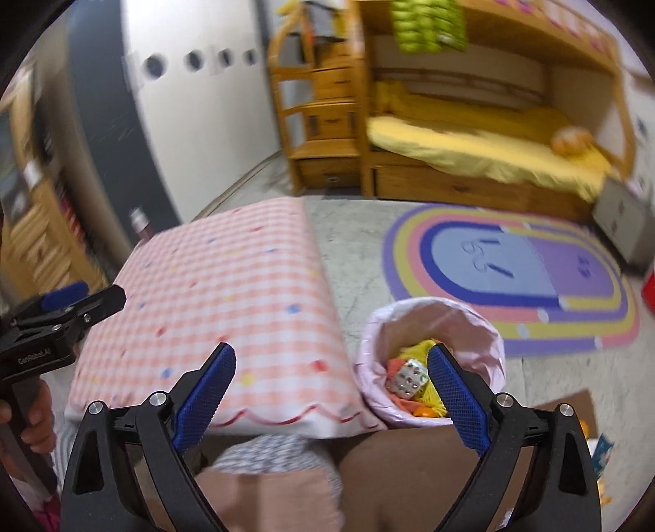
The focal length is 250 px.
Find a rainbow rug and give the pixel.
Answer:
(512,270)

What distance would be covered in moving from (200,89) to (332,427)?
191.0cm

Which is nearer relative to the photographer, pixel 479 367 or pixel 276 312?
pixel 276 312

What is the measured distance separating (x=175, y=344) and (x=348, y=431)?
24.1 centimetres

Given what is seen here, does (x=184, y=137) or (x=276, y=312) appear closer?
(x=276, y=312)

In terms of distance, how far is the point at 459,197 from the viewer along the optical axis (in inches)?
47.40

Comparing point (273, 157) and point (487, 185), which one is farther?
point (273, 157)

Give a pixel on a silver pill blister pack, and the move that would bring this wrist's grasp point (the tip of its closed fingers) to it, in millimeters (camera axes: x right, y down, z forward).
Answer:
(409,378), offset (151, 158, 319)

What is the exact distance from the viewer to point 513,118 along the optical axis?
1.47 metres

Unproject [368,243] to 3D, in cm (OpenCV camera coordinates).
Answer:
(16.2, -15.3, 108.5)

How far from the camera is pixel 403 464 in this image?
0.811 ft

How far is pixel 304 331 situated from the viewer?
0.29m

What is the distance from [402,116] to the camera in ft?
5.27

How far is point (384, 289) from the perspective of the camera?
875mm

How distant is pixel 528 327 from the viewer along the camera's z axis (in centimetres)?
65.1

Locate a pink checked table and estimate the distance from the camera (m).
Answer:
(229, 302), 0.326 m

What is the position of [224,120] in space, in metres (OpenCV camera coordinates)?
(-0.792, -1.176, 1.493)

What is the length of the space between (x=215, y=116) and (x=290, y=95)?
121.0 cm

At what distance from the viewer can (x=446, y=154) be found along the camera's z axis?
1.05 meters

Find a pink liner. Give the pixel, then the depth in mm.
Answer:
(430, 323), 500 mm

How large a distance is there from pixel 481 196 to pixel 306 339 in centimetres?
132.8
